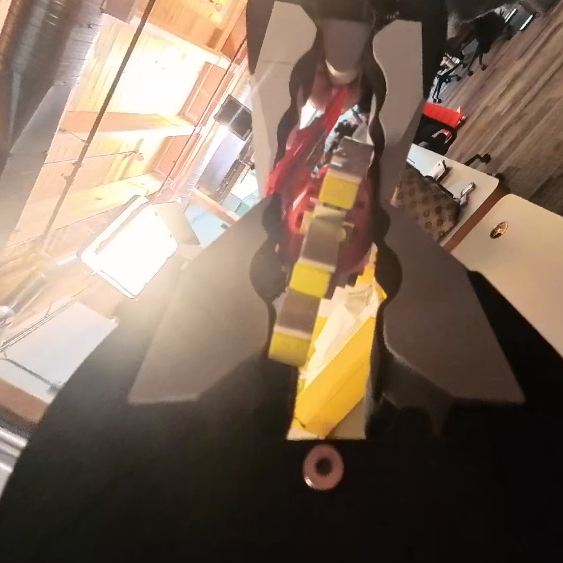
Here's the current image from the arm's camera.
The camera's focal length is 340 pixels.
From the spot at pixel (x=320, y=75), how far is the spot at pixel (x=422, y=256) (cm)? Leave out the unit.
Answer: 15.6
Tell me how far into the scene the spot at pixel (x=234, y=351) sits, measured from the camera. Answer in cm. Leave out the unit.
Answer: 7.6
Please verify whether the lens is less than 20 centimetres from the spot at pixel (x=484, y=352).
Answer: Yes
